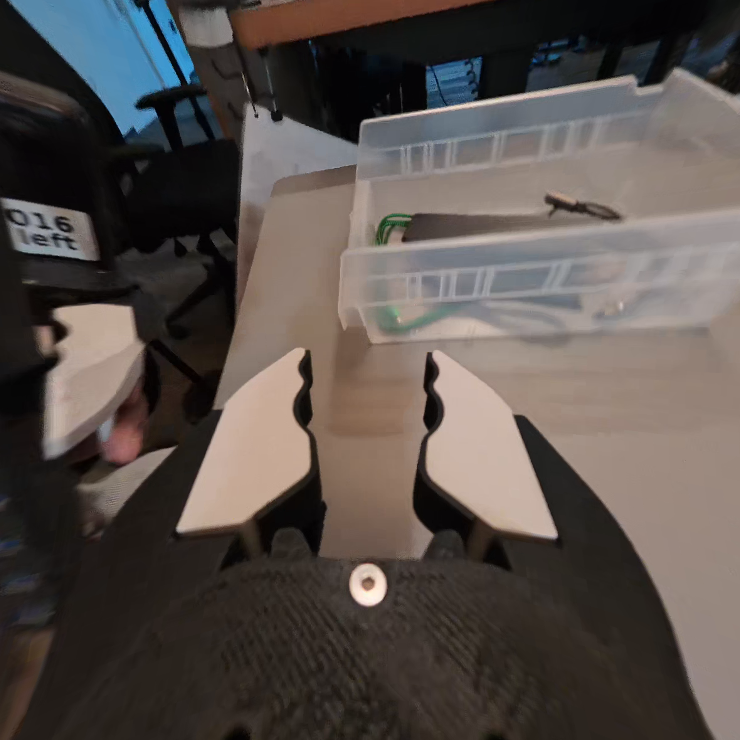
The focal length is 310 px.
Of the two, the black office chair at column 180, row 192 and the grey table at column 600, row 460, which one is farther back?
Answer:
The black office chair
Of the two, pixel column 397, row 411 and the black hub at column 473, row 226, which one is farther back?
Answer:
The black hub at column 473, row 226
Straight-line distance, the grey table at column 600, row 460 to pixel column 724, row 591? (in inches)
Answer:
2.9 inches
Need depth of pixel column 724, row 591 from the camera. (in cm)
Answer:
15.6 centimeters
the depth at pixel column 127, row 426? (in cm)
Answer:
13.4 centimeters
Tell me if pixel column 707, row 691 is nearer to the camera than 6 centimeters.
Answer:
No
